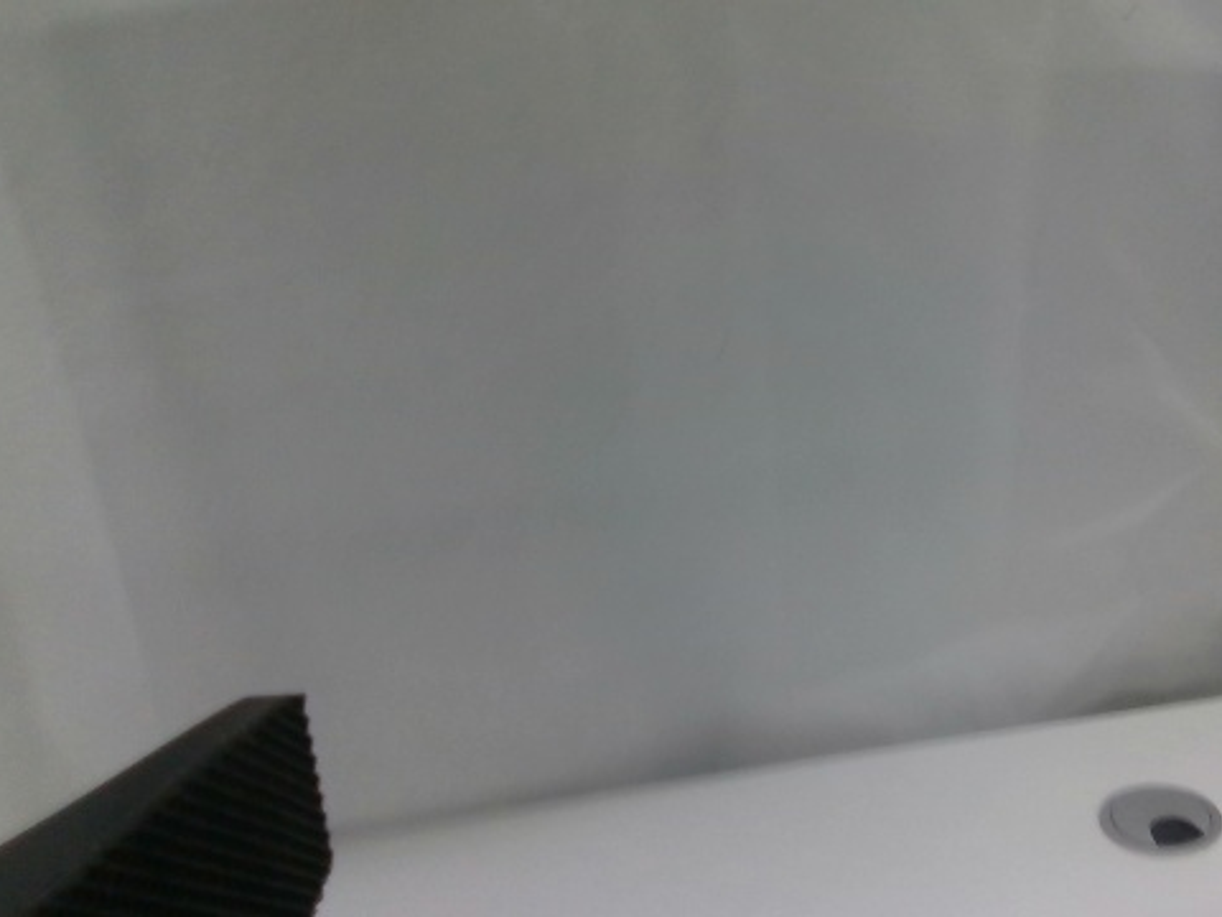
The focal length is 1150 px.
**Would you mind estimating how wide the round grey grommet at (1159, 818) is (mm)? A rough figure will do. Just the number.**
56

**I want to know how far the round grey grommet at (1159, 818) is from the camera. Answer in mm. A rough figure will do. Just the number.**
559

